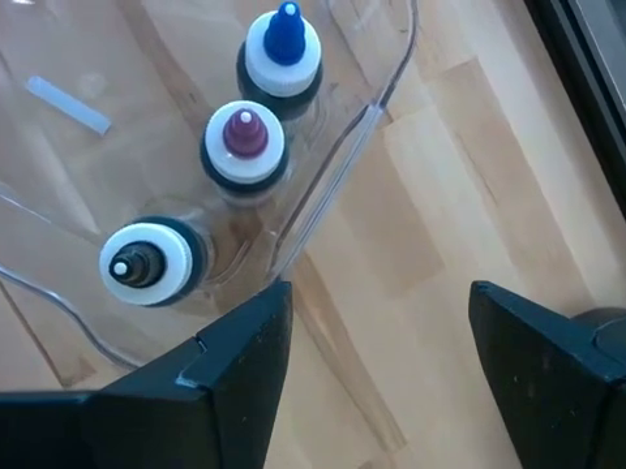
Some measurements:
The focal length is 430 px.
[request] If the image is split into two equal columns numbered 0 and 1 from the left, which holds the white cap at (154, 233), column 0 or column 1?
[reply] column 0
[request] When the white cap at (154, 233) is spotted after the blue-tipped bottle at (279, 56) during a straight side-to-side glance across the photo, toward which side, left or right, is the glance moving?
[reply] left
